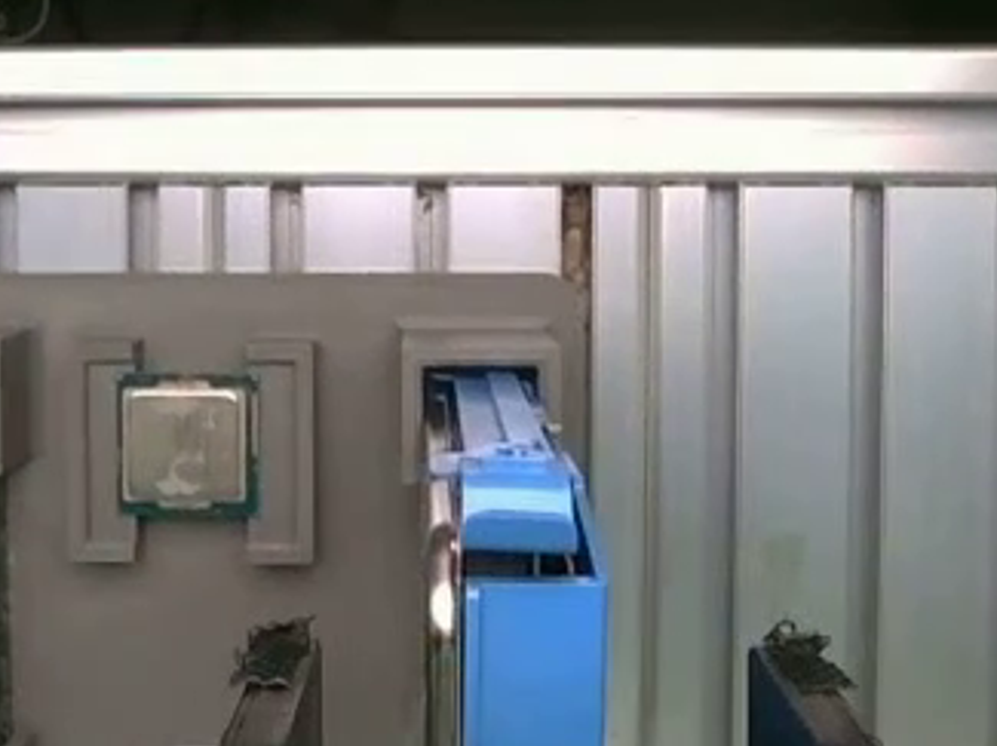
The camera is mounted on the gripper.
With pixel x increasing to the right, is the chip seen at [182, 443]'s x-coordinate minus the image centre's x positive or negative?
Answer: Negative
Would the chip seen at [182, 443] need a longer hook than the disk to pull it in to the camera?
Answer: Yes
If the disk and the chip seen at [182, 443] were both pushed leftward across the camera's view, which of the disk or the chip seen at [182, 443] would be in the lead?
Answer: The chip
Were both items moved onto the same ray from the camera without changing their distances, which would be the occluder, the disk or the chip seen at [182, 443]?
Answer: The disk
